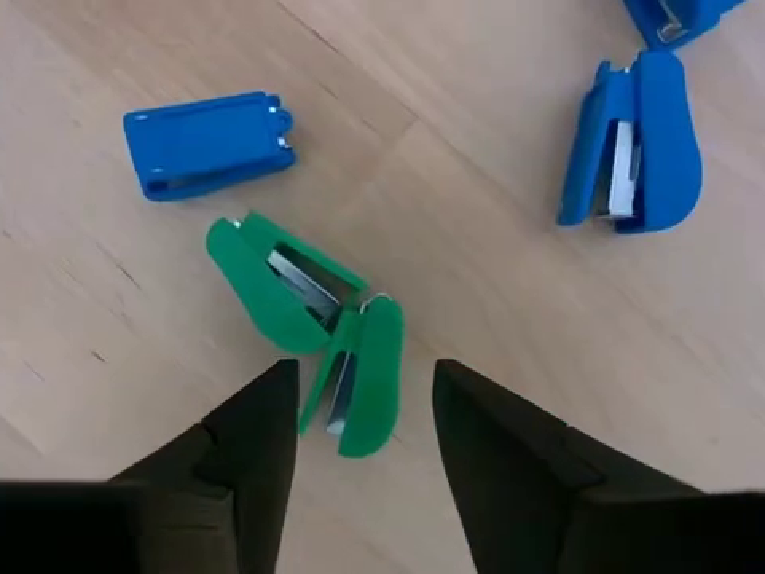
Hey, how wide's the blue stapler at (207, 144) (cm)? 2.2
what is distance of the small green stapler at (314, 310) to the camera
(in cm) 12.6
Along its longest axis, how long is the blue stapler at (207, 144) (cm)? 3.5
